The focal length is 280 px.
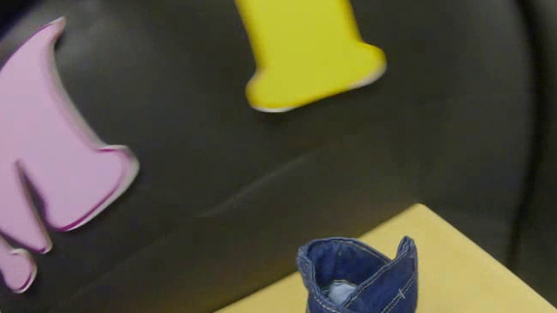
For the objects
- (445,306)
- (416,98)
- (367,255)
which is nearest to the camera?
(367,255)

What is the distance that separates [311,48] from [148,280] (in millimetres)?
414

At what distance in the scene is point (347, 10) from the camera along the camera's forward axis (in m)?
0.262

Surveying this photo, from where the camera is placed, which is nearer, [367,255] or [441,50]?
[367,255]

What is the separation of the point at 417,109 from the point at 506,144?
0.197 meters

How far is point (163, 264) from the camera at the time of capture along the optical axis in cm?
34.5

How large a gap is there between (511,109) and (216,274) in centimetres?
56.7

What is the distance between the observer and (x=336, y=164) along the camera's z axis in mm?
351

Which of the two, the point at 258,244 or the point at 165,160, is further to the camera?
the point at 258,244

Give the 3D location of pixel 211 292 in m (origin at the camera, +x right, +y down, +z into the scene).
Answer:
(-0.124, 0.242, 0.395)

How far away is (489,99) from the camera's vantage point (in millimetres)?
326

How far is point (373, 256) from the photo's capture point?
15.1 cm

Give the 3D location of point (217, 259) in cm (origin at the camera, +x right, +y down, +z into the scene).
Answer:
(-9.6, 16.4, 37.0)

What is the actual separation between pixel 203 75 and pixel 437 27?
28.9 cm

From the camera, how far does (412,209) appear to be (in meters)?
0.424

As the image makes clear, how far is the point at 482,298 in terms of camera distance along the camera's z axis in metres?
0.215

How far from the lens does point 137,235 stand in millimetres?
315
